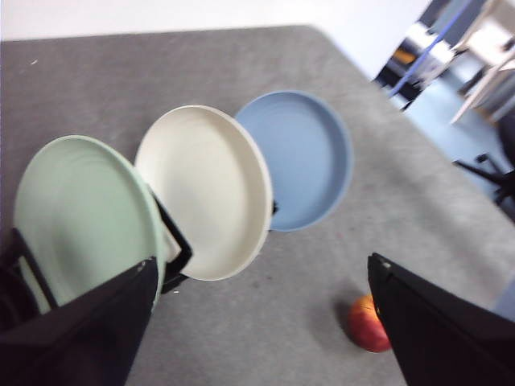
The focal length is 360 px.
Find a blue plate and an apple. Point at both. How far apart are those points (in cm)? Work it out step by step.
Blue plate: at (302, 140), depth ≈ 52.4 cm
Apple: at (367, 331), depth ≈ 48.0 cm
Difference across the image ≈ 26.9 cm
Depth difference = 52.4 - 48.0 = 4.4 cm
Distance = √(difference across the image² + depth difference²) = √(26.9² + 4.4²) = 27.3 cm
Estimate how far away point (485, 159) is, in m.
2.506
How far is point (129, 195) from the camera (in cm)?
34.5
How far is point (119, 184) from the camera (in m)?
0.349
